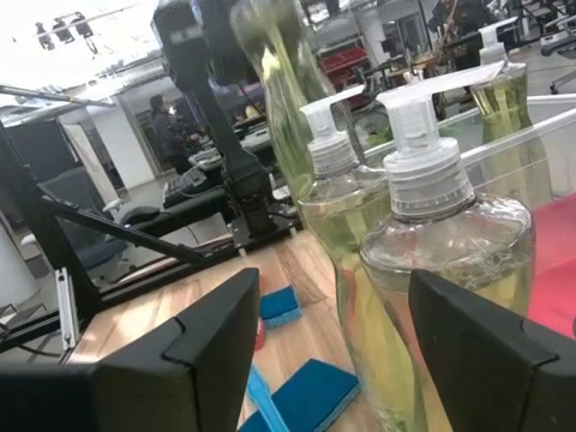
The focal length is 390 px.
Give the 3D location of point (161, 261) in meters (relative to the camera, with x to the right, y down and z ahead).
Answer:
(-0.276, 0.098, 0.859)

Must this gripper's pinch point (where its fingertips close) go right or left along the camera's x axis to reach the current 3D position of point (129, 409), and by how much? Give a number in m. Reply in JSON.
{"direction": "left", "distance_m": 0.031}

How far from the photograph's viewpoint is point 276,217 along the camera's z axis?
2.781ft

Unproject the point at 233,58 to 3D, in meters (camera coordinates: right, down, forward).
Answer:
(-0.073, -0.211, 0.524)

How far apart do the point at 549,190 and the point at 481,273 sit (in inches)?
14.92

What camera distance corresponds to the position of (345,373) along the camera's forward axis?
37.7 centimetres

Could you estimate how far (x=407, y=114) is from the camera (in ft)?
0.45

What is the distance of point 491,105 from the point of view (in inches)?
17.07

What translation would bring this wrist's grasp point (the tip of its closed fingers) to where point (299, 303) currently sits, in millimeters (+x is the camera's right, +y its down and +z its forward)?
(2, 103, 436)

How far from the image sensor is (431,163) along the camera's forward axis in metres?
0.14

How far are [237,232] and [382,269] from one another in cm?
71.3

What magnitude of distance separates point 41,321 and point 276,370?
0.58 metres

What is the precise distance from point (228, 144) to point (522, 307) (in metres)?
0.65

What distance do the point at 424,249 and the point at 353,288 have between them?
116 mm

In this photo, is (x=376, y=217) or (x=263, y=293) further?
(x=263, y=293)

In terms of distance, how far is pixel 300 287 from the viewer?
58.7cm

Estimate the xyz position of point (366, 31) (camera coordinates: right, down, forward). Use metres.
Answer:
(0.919, -2.151, 4.508)

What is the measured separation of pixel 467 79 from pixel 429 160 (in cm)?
2.9

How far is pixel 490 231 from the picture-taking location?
13.2cm

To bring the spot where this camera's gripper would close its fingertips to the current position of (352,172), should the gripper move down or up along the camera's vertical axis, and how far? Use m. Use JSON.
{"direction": "up", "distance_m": 0.046}

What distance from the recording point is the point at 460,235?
134 mm

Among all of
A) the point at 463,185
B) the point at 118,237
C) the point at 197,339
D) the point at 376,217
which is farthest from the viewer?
the point at 118,237

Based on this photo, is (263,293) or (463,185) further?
(263,293)

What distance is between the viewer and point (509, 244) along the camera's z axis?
0.419 ft

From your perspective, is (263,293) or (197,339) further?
(263,293)

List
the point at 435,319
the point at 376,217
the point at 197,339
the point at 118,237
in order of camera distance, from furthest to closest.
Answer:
the point at 118,237 > the point at 376,217 > the point at 435,319 > the point at 197,339

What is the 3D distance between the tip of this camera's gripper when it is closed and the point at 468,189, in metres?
0.07
